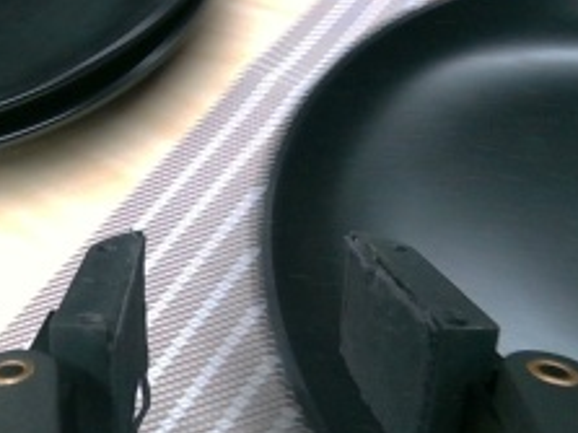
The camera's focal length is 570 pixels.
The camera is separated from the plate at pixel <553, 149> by 0.20 m.
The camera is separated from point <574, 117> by 0.21 m.
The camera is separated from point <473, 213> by 0.19 m.
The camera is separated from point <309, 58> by 0.23 m.
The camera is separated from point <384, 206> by 0.19 m.
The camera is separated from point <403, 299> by 0.08 m.
